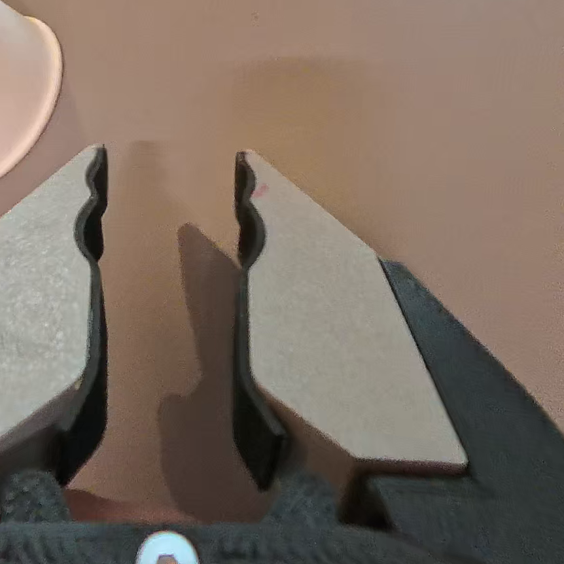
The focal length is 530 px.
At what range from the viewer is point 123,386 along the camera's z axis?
16.5 cm

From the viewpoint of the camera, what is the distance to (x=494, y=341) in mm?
139

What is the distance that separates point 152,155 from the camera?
7.05 inches

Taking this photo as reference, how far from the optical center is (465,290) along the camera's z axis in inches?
5.61

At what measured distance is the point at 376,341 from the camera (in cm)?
8.5
